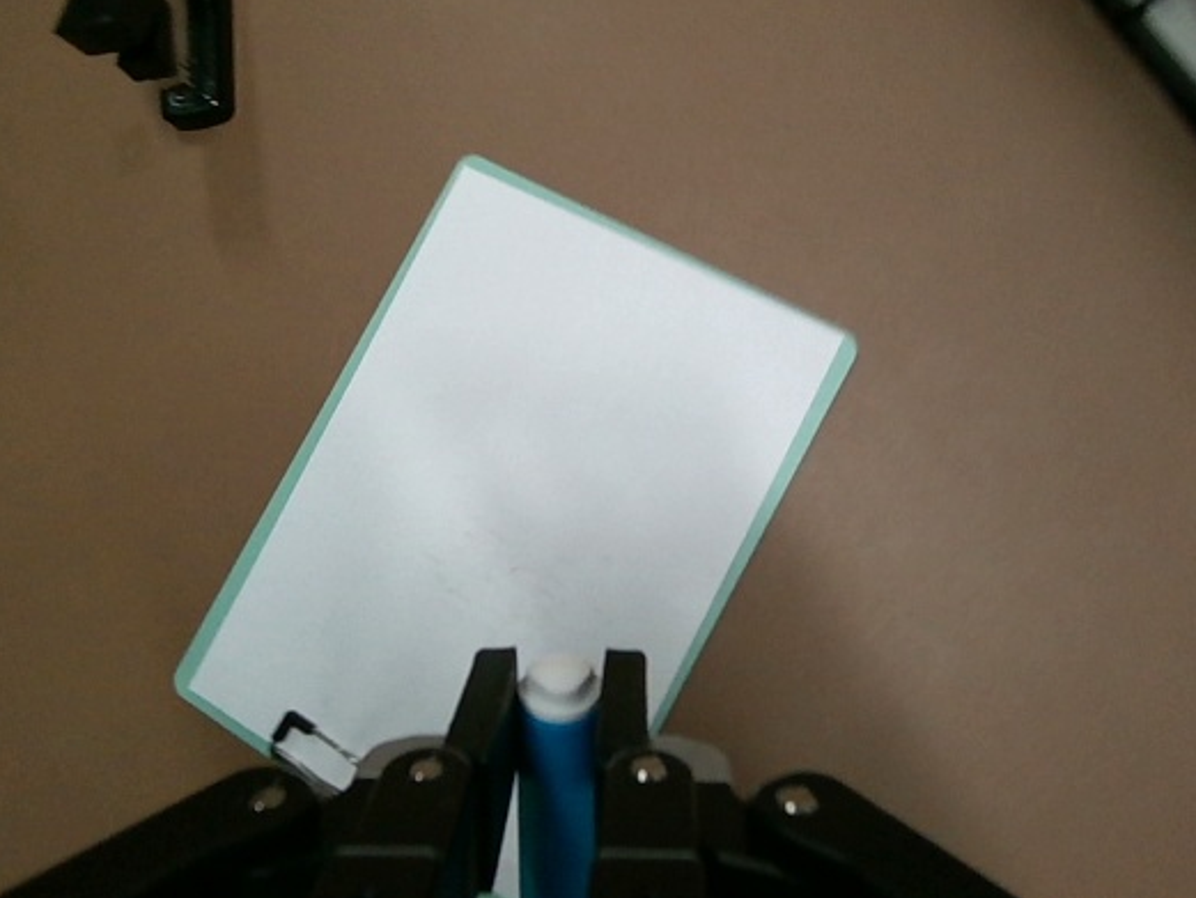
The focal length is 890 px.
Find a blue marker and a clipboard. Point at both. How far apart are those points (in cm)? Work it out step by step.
Blue marker: at (561, 807), depth ~ 15.2 cm
Clipboard: at (529, 499), depth ~ 42.5 cm
Offset across the image ~ 3.9 cm
Depth offset = 42.5 - 15.2 = 27.3 cm
Distance = sqrt(offset across the image**2 + depth offset**2) = sqrt(3.9**2 + 27.3**2) = 27.6 cm
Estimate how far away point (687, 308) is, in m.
0.426
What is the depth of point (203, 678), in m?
0.439
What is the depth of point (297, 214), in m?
0.472
